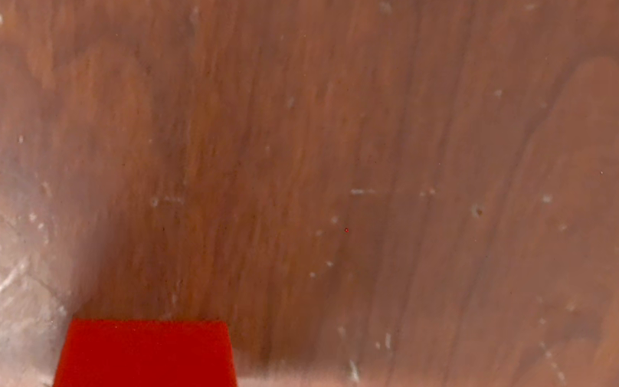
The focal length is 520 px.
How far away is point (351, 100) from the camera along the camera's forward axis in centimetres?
9.8

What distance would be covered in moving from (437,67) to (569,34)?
0.023 metres

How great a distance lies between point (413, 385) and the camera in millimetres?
123

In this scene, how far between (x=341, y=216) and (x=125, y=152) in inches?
1.68

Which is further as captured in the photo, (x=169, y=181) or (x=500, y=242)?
(x=500, y=242)

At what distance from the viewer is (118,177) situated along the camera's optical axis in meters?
0.090

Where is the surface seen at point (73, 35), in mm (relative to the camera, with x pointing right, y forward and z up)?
(-40, 80, 25)

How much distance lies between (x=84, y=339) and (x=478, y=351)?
0.265 ft

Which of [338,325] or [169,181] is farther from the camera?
[338,325]

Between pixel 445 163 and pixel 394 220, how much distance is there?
0.044 feet

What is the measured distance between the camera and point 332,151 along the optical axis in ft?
0.329

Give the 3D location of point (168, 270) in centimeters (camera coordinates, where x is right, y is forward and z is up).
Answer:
(-2.8, 9.9, -1.4)

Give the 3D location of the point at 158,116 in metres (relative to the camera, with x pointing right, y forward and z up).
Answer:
(-0.027, 0.089, 0.013)

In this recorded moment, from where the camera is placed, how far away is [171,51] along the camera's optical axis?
8.6cm

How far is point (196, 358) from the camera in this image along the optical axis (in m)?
0.094

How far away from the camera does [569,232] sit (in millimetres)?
119

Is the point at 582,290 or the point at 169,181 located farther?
the point at 582,290

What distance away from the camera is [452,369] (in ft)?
0.406

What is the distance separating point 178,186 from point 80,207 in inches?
0.75

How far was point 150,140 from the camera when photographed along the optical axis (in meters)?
0.090
